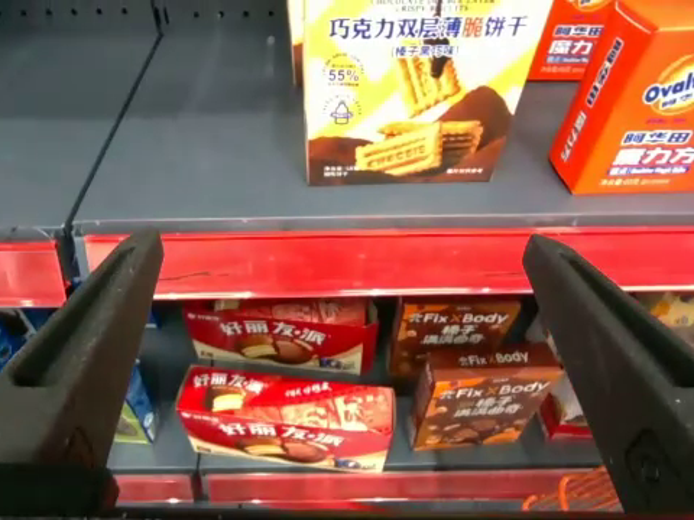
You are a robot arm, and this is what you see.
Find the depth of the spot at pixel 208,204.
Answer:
11.3 in
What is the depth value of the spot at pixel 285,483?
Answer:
21.7 in
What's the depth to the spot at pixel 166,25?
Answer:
19.0 in
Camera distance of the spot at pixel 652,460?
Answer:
3.1 in
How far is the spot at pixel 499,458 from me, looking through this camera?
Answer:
23.4 in
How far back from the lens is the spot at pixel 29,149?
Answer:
12.7 in
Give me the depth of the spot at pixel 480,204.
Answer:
11.8 in
